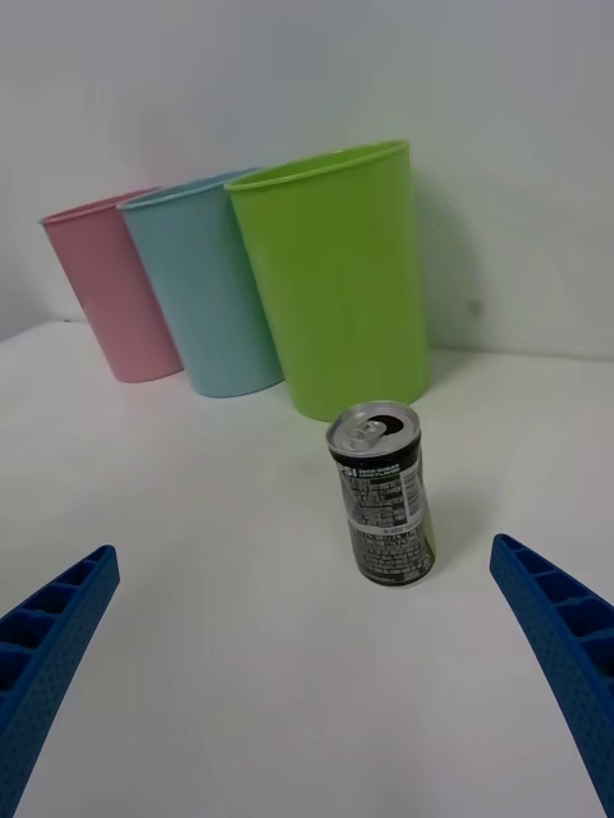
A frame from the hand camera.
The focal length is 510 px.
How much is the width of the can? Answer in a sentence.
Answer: I'd estimate 1.8 inches.
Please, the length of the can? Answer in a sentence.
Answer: I'd put the can at 4.4 inches.
